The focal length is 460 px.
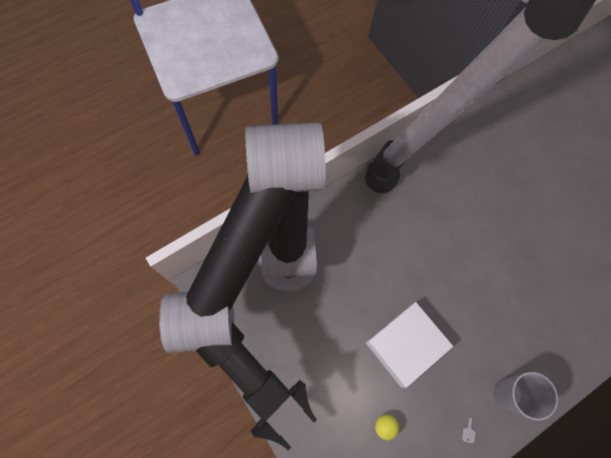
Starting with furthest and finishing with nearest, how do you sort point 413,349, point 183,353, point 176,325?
point 183,353 > point 413,349 > point 176,325

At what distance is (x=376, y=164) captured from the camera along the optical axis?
3.256 ft

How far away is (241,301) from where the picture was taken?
1005 mm

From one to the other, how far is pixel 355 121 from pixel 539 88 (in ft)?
3.433

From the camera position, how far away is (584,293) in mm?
1039

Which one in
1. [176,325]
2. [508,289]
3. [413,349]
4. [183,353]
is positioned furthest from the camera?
[183,353]

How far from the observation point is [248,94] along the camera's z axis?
86.19 inches

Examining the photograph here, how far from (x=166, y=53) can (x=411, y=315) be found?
4.334 feet

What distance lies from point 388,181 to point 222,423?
3.934 ft

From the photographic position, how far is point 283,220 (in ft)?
2.455

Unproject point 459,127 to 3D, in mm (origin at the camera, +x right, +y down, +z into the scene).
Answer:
(383, -253, 1155)

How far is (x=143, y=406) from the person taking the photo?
176.2cm

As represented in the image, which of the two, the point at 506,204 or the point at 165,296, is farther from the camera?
the point at 506,204

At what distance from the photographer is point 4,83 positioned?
2.159 metres

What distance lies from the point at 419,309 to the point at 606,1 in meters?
0.917

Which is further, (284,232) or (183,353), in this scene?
(183,353)

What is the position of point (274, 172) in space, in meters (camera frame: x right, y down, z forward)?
(-0.042, -0.076, 0.624)

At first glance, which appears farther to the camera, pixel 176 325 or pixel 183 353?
pixel 183 353

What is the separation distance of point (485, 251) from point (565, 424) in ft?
3.565

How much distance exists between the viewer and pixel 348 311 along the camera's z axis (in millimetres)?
1007

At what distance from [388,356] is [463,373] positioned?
177 millimetres

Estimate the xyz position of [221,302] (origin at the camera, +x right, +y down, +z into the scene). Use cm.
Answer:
(-12.9, 11.3, 71.2)

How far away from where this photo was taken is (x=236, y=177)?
206.0 centimetres
